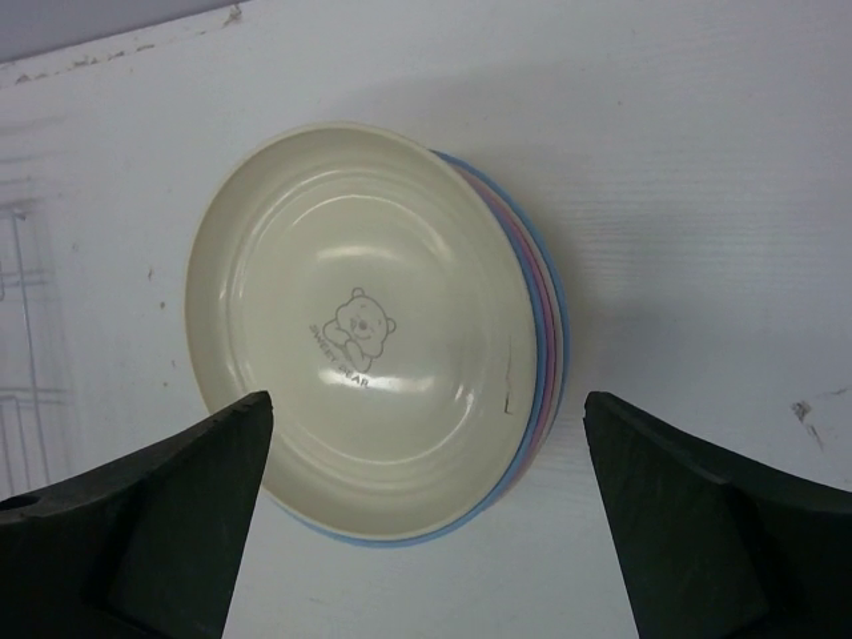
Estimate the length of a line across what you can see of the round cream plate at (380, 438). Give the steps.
Physical size ≈ 19.3 cm
Edge pixels: (243, 163), (485, 497)
Apparent size = √((485 - 243)² + (497 - 163)²) = 412 px
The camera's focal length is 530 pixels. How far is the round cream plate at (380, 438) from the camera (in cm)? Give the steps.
Depth = focal length · physical size / apparent size = 530 · 19.3 / 412 = 24.8 cm
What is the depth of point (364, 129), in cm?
22.3
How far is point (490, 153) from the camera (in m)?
0.298
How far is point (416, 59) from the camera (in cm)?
30.8
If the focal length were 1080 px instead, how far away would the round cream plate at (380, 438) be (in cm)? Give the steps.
Depth = focal length · physical size / apparent size = 1080 · 19.3 / 412 = 50.6 cm
